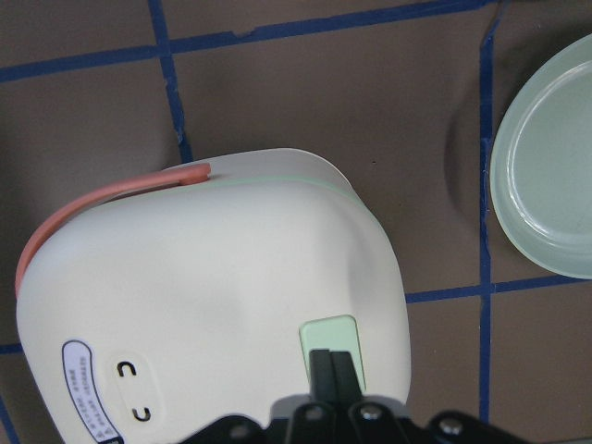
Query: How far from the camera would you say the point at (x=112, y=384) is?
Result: 8 in or so.
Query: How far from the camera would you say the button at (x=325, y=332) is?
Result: 8 in or so.
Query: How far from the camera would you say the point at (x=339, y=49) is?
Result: 13 in or so.
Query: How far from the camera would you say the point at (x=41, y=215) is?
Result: 15 in or so.
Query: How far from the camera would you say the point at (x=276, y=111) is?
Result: 13 in or so.
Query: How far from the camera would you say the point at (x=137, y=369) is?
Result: 8 in or so.
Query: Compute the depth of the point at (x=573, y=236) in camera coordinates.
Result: Its depth is about 14 in.
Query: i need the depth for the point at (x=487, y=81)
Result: Maybe 13 in.
